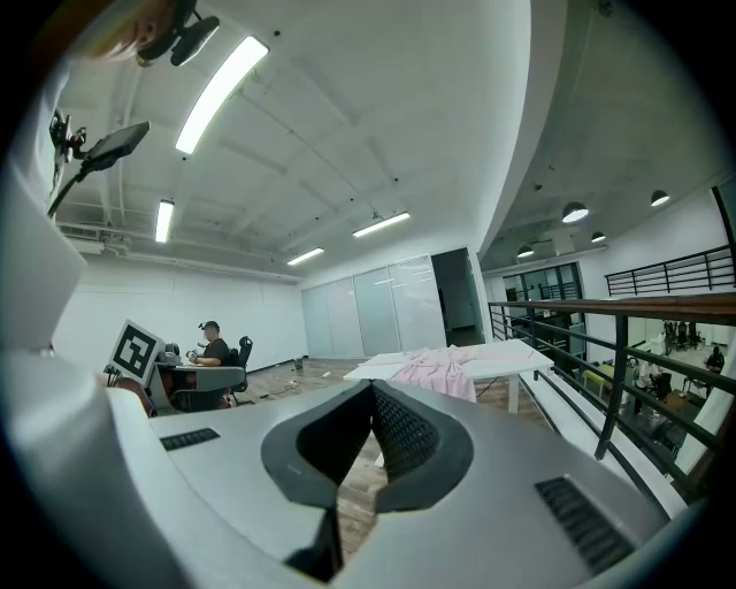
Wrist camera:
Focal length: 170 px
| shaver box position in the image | Can't see any shaver box. |
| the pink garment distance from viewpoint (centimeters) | 83 |
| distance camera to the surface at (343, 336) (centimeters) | 479 |
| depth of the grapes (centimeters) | Not in view. |
